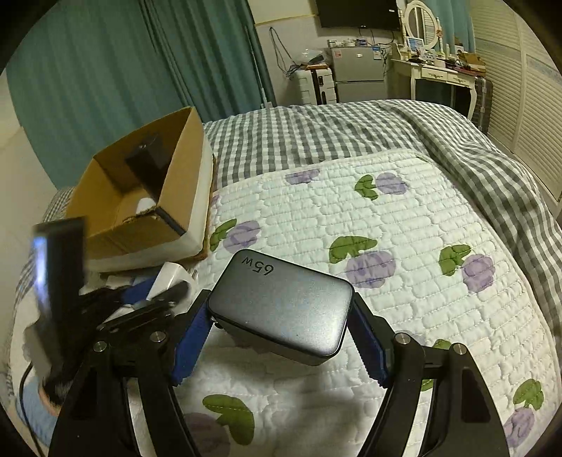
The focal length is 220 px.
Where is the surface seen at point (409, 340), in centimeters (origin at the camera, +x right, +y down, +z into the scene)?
(5.0, 4.1, 6.6)

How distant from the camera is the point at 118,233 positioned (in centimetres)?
16.9

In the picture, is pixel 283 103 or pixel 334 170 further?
pixel 283 103

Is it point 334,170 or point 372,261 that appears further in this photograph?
point 334,170

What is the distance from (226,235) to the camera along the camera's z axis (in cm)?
25.5

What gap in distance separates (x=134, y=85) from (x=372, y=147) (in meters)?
1.79

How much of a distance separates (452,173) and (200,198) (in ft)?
1.10

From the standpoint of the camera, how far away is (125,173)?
1.019ft

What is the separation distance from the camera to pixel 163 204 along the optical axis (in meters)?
0.17

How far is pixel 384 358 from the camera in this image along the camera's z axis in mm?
63

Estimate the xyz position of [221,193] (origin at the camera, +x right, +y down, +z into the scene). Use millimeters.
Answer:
(-84, -61, 299)

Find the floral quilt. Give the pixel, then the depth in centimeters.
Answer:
(387, 246), 19.5 centimeters

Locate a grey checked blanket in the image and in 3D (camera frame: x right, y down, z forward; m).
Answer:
(333, 133), at (0.087, -0.169, 0.320)

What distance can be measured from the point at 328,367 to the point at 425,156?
31.0cm

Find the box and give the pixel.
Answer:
(141, 196)

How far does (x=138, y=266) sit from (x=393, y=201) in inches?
12.62

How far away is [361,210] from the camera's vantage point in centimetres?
23.0

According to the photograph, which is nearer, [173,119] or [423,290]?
[423,290]

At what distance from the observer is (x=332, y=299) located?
0.10m

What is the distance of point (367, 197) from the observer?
0.24 m
